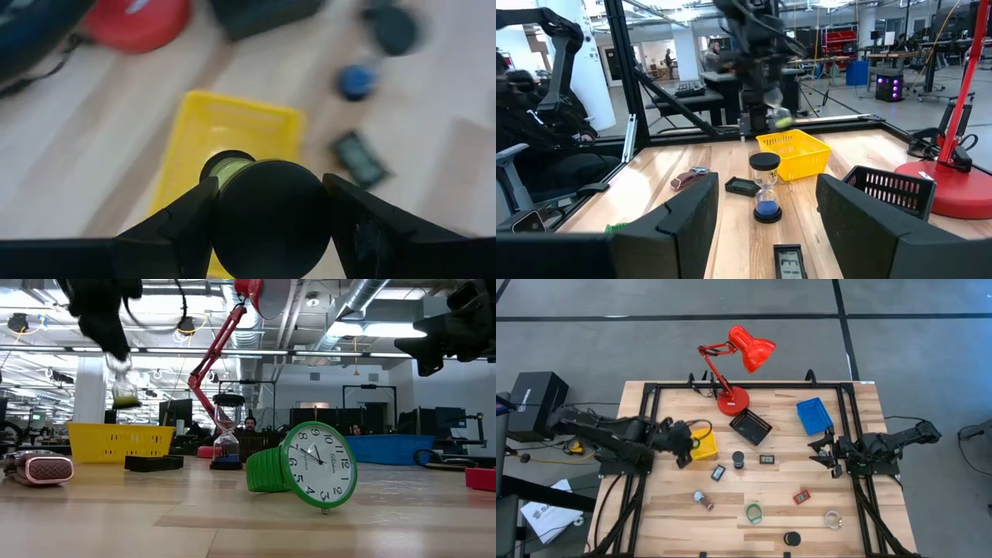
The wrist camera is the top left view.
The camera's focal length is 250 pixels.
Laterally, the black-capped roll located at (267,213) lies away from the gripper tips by 4 millimetres to the left.
